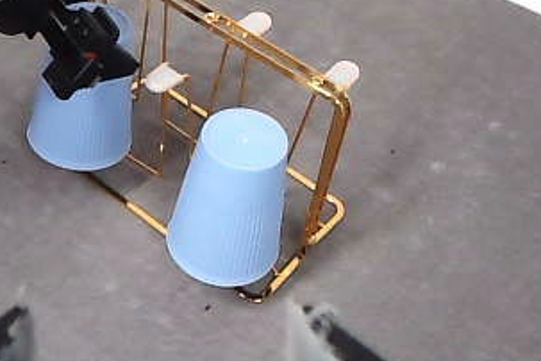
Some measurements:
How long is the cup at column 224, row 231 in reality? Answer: 12.6 centimeters.
